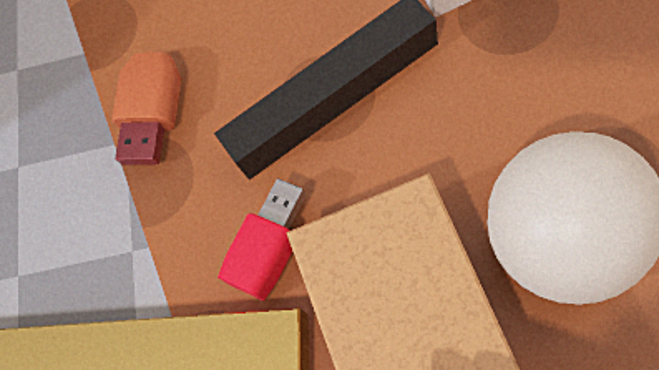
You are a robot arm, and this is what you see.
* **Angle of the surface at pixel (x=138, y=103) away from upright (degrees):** 90°
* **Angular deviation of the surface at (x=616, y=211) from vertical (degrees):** 68°
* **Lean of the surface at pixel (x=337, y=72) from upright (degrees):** 90°
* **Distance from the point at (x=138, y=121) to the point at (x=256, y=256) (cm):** 6.0 cm
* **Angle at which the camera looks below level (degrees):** 65°
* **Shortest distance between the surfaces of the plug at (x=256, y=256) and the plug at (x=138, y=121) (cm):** 3.6 cm
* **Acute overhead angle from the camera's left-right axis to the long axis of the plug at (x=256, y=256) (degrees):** 64°
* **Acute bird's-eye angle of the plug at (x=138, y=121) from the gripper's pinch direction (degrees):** 87°
